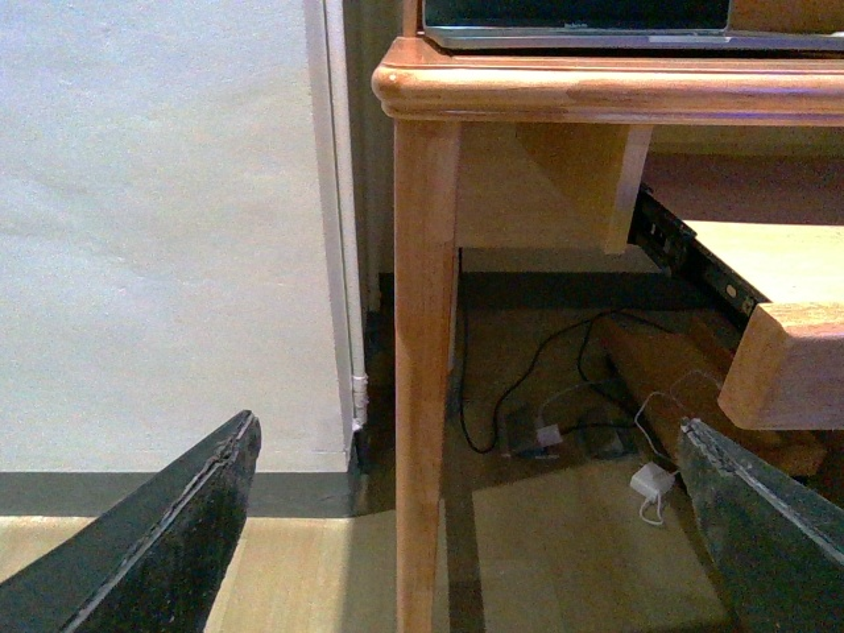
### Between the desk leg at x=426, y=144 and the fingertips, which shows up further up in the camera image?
The desk leg at x=426, y=144.

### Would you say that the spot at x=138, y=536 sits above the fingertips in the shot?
No.

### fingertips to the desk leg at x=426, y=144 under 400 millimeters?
Yes.

